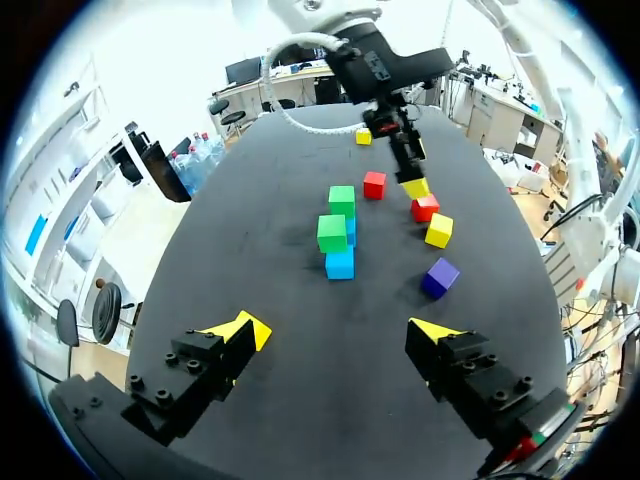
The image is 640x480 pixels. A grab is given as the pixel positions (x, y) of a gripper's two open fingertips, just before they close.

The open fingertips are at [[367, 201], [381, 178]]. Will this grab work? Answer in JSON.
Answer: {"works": true}

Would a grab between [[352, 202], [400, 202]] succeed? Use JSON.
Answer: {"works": false, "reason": "slips"}

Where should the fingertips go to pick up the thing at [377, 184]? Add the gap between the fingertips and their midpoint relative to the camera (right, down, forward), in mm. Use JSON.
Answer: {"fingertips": [[359, 186], [390, 192]], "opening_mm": 52, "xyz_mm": [73, -89, 328]}

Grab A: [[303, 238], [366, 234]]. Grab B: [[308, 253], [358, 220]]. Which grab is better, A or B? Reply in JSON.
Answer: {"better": "A", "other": "blocked"}

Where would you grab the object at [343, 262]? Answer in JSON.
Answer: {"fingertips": [[312, 250], [362, 248]]}

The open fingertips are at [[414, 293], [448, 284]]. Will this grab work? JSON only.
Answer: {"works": false, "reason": "finger_hits_object"}

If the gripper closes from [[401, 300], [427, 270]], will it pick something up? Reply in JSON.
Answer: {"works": false, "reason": "finger_hits_object"}

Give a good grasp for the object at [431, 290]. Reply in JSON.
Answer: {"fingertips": [[419, 264], [456, 298]]}

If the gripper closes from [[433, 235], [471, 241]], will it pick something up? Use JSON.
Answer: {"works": false, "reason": "finger_hits_object"}

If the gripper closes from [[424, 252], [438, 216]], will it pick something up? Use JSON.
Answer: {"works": false, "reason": "blocked"}

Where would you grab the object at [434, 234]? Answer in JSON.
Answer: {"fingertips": [[419, 228], [453, 240]]}

